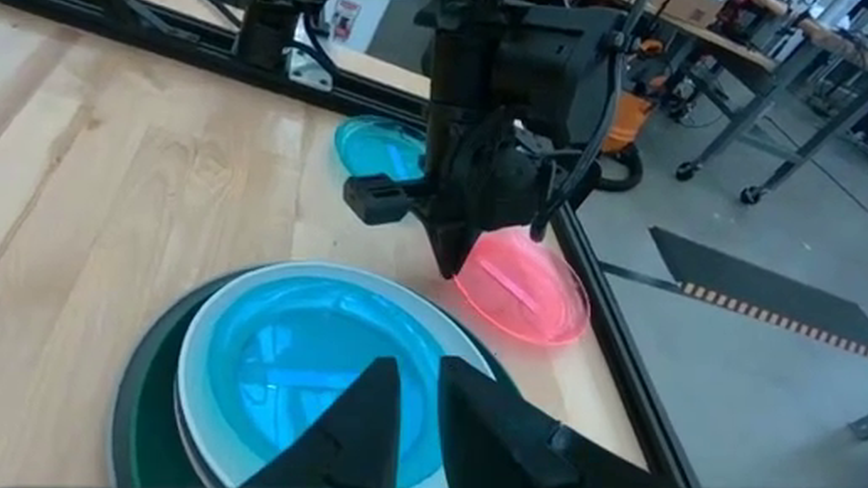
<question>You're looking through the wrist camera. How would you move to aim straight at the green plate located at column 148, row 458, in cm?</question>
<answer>11 centimeters left and 11 centimeters down.</answer>
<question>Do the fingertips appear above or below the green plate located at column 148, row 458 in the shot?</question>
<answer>Above.</answer>
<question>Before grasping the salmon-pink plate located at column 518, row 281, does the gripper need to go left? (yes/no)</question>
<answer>No.</answer>
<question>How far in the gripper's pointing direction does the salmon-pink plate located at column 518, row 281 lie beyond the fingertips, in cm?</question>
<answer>About 40 centimeters.</answer>
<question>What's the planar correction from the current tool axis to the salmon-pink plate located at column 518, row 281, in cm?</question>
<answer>14 centimeters right and 13 centimeters down.</answer>
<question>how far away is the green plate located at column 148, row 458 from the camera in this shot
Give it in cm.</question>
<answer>About 25 centimeters.</answer>
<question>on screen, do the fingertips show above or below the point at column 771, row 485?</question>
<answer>Above.</answer>
